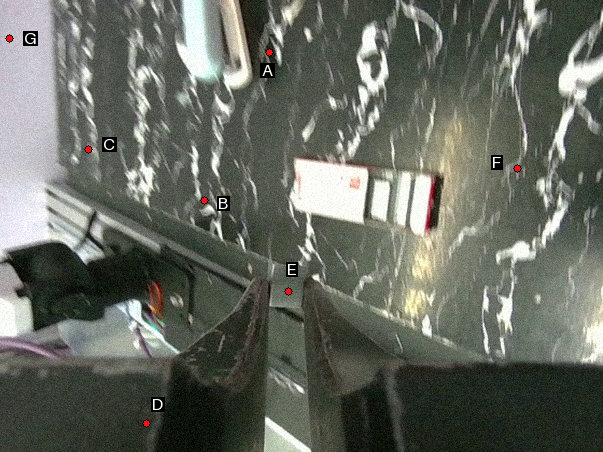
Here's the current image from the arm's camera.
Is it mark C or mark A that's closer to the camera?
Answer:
Mark A is in front.
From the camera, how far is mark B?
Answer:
It's about 443mm away.
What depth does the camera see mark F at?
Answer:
I'd estimate 252mm.
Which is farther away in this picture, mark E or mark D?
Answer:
Looks like mark E.
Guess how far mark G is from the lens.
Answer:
About 599mm.
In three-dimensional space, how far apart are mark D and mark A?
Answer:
About 364mm apart.
